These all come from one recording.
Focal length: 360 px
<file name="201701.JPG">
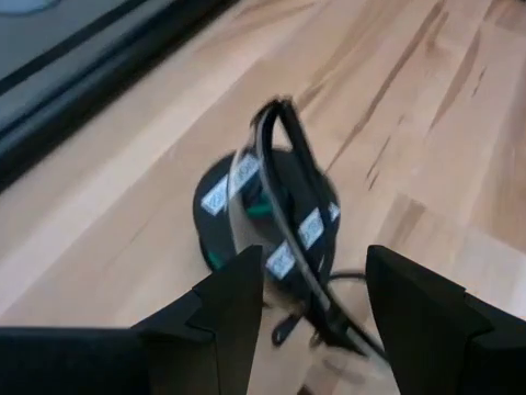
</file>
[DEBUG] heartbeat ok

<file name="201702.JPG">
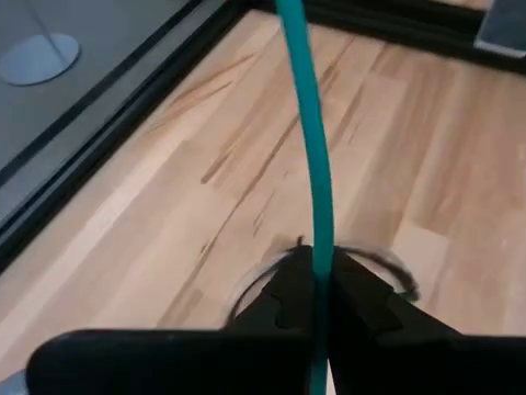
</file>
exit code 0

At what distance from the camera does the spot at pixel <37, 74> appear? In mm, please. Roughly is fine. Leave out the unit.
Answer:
1753
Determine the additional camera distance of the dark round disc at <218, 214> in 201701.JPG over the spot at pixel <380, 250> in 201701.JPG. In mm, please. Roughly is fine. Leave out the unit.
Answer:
62
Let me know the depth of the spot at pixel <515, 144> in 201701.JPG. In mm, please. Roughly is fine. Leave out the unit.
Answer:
239
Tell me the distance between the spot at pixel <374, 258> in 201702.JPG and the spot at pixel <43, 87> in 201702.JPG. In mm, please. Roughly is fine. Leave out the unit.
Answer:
1926
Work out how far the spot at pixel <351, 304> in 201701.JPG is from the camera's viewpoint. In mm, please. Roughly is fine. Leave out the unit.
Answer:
176
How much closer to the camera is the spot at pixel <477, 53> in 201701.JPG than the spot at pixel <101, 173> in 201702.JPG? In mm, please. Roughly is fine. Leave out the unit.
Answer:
53
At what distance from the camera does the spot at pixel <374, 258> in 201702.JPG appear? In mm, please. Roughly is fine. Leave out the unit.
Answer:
273
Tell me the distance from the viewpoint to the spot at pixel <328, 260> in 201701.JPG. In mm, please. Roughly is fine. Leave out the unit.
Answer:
149
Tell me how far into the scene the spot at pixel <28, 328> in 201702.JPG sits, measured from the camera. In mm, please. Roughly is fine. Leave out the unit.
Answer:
267
